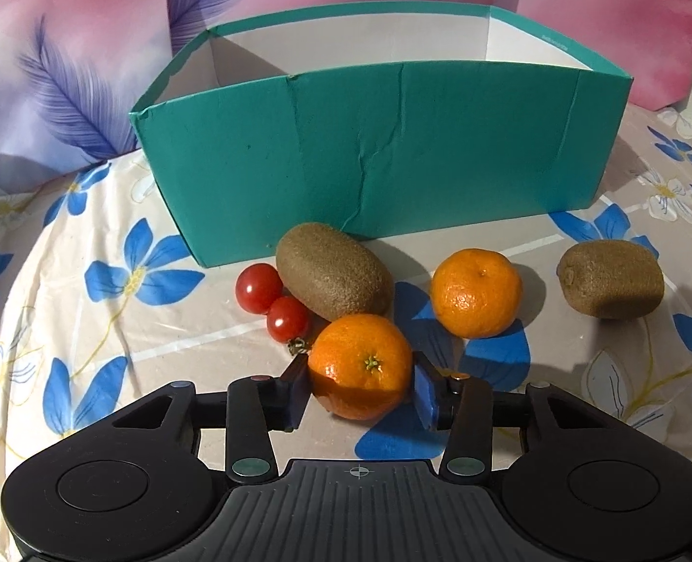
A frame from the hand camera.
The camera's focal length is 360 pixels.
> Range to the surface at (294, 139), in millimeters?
It's roughly 157 mm from the lens.
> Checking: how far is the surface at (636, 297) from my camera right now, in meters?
Approximately 0.146 m.
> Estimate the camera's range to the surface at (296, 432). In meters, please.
Around 0.152 m.
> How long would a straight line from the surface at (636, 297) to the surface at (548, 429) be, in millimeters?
133 mm or so.
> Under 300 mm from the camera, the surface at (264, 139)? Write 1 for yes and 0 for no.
1
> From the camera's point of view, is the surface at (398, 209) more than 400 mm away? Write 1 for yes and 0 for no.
0
